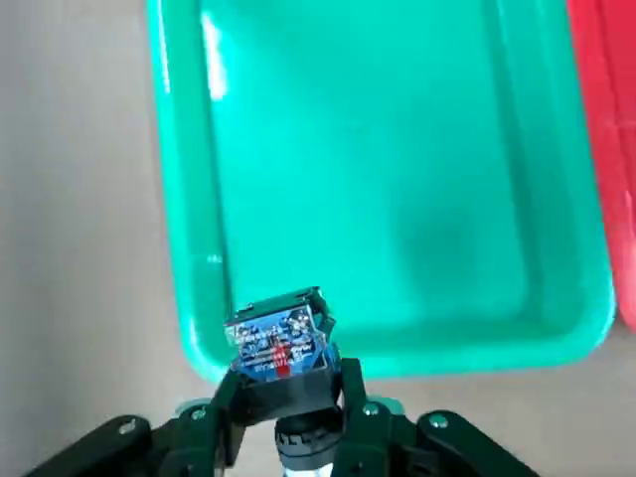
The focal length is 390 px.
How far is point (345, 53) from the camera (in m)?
0.273
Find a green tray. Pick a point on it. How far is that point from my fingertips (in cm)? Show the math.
Where the fingertips would meet: pixel (298, 375), depth ≈ 15.6 cm
Green tray: pixel (388, 190), depth ≈ 26.3 cm
Ahead = object depth - fingertip depth = 26.3 - 15.6 = 10.7 cm
Right of the fingertips ≈ 5.5 cm
Down from the fingertips ≈ -8.9 cm
Total distance = √(ahead² + right² + down²) = √(10.7² + 5.5² + (-8.9)²) = 15.0 cm
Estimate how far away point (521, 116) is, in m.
0.241
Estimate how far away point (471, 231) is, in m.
0.249
